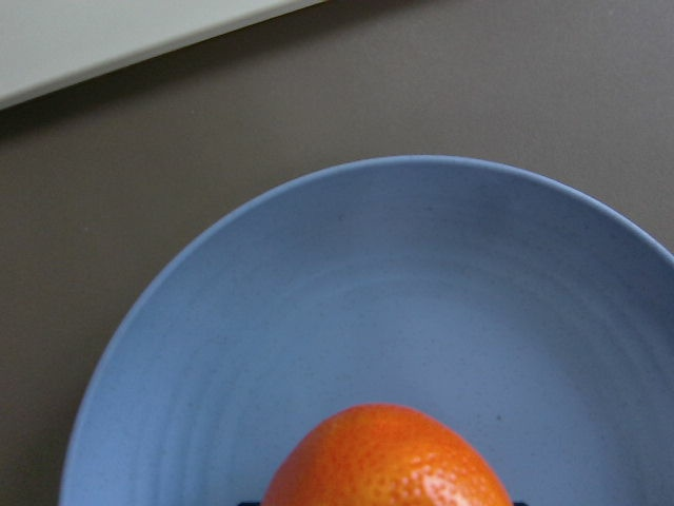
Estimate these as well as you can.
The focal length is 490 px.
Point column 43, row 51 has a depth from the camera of 19.7cm.
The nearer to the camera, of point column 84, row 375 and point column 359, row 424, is point column 359, row 424.
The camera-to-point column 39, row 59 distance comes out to 19.6cm.
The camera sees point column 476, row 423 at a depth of 17.8cm.
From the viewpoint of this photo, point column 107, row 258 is 19.1cm away.
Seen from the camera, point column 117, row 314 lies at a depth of 18.8cm.
